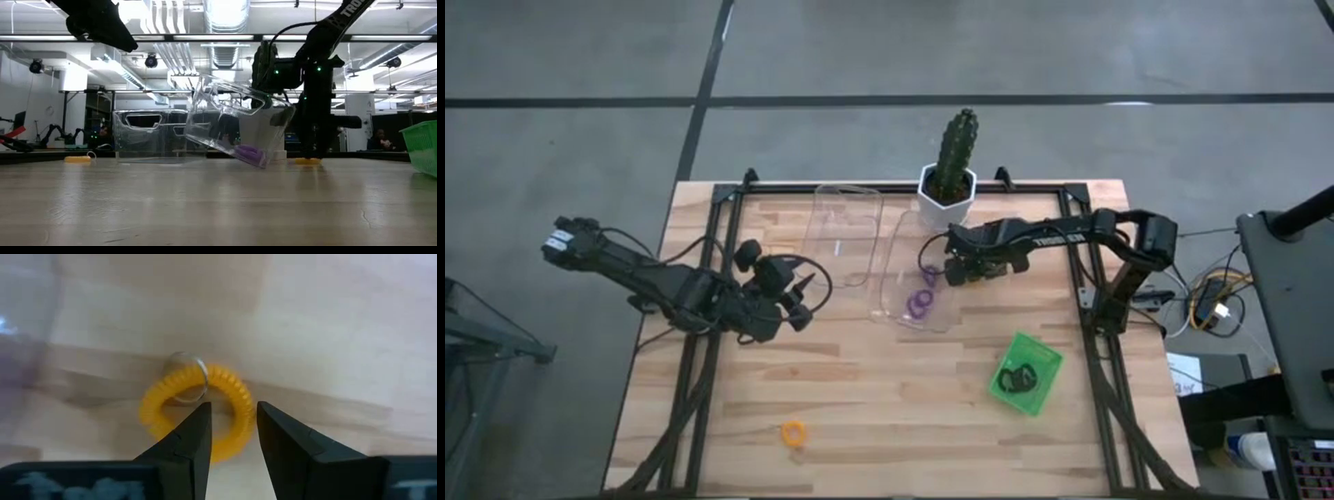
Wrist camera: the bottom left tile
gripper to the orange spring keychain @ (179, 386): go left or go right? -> left
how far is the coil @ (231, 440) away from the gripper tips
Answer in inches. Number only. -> 0.6
